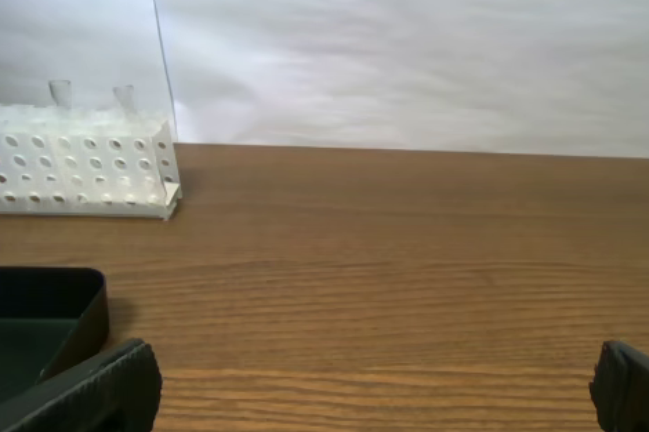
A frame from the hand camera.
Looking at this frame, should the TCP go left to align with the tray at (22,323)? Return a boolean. True
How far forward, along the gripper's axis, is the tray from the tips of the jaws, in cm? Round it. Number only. 14
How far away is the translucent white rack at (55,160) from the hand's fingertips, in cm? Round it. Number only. 44
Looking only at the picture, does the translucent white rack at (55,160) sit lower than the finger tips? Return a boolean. False
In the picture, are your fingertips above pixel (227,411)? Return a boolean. True
